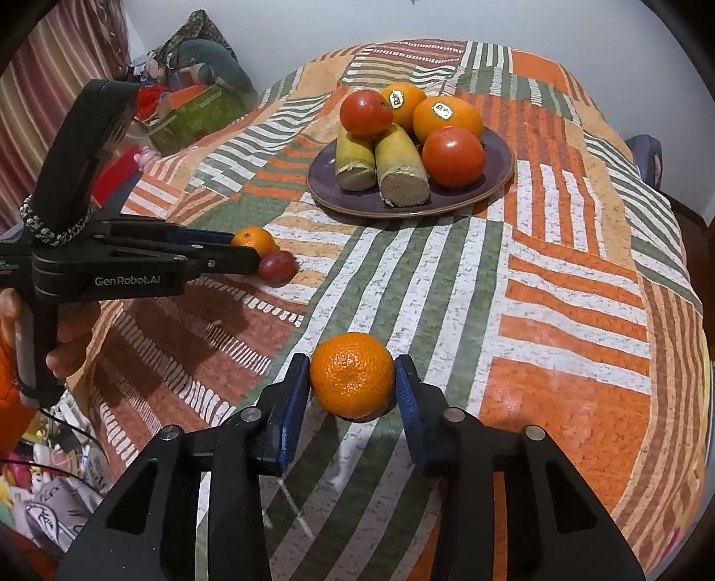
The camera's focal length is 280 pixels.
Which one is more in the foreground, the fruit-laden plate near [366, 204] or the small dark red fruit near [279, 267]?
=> small dark red fruit
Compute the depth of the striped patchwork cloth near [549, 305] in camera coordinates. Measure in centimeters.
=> 13
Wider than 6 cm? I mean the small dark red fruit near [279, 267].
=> no
